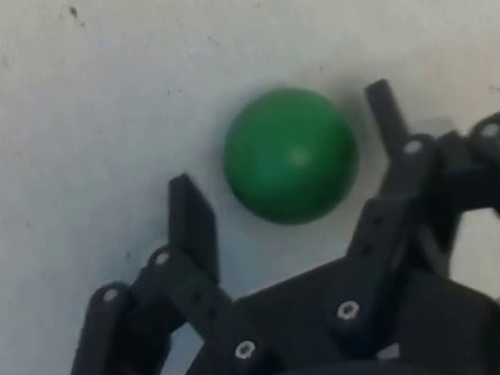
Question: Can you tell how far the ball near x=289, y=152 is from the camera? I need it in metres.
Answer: 0.231 metres from the camera.

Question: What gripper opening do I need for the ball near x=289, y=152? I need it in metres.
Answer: Maybe 0.042 metres.

